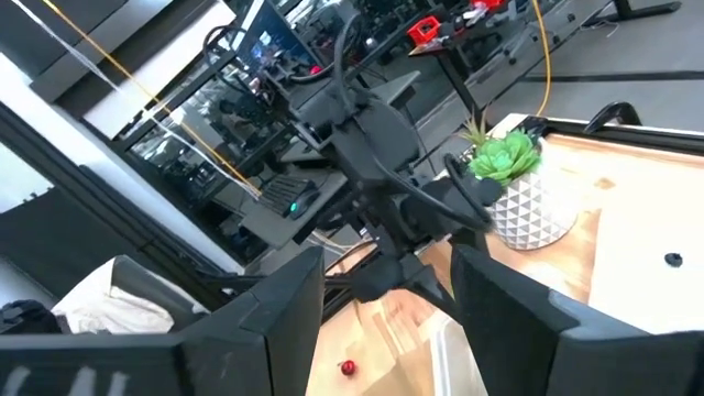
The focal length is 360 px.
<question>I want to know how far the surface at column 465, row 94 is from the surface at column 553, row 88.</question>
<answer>roughly 68 cm</answer>
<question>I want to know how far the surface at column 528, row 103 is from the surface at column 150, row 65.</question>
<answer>roughly 347 cm</answer>
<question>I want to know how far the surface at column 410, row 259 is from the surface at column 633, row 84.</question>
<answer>roughly 260 cm</answer>
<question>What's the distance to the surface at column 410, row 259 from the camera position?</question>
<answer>roughly 34 cm</answer>
